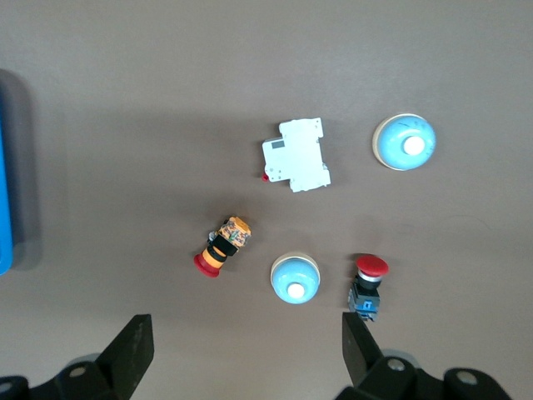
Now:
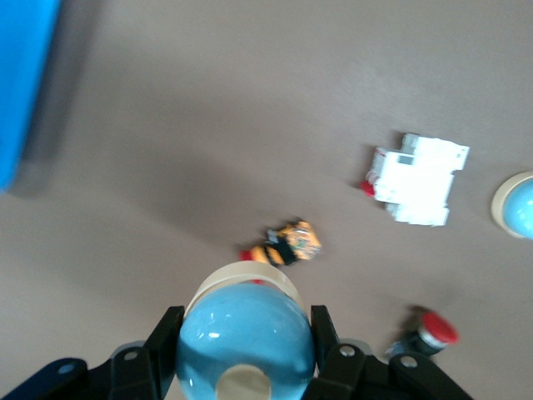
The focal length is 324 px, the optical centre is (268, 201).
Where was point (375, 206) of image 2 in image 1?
[280, 186]
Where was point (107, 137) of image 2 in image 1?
[69, 204]
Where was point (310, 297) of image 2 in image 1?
[264, 276]
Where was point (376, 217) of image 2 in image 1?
[286, 194]
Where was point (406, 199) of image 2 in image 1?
[293, 173]
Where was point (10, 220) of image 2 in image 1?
[26, 289]
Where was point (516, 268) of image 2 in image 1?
[419, 196]
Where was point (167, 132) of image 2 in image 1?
[109, 185]
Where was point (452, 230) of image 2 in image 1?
[352, 183]
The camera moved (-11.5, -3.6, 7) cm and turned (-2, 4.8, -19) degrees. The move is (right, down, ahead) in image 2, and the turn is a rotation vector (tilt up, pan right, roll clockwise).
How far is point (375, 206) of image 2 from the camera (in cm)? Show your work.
In image 1: (280, 186)
Lens distortion: small
Without the rotation = (280, 186) rotated by (2, -4.8, 19) degrees = (259, 175)
Shift in x = 259 − 375 = -116 px
Pixels from centre = 259 − 268 = -9 px
Depth = (focal length × move right − pixels from centre × move ahead) ÷ shift = (324 × (-11.5) − (-9) × 7) ÷ (-116) = (-3726 − (-63)) ÷ (-116) = -3663 ÷ (-116) = 31.6 cm
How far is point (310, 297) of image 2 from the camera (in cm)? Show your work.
In image 1: (264, 276)
Lens distortion: small
Without the rotation = (264, 276) rotated by (2, -4.8, 19) degrees = (215, 255)
Shift in x = 215 − 310 = -95 px
Pixels from centre = 215 − 268 = -53 px
Depth = (focal length × move right − pixels from centre × move ahead) ÷ shift = (324 × (-11.5) − (-53) × 7) ÷ (-95) = (-3726 − (-371)) ÷ (-95) = -3355 ÷ (-95) = 35.3 cm
